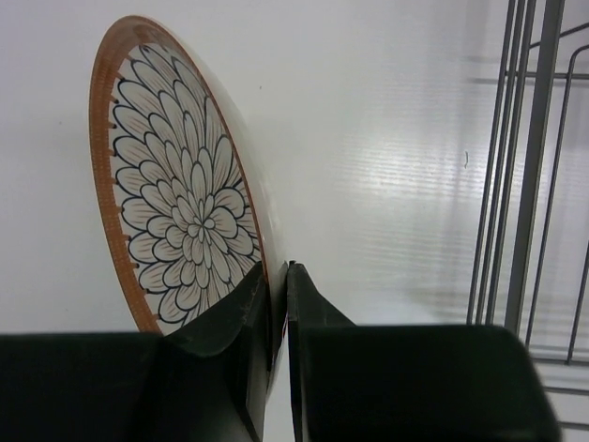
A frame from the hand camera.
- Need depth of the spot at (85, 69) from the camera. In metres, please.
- Somewhere near 0.263 m.
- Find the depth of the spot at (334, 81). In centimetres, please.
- Estimated at 25.4 cm.
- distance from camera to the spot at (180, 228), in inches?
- Looks like 7.5 in.
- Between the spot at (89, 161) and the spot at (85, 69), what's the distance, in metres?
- Roughly 0.065 m.
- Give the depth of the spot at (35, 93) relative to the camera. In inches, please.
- Estimated at 10.6 in.
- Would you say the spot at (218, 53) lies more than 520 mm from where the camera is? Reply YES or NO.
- NO.
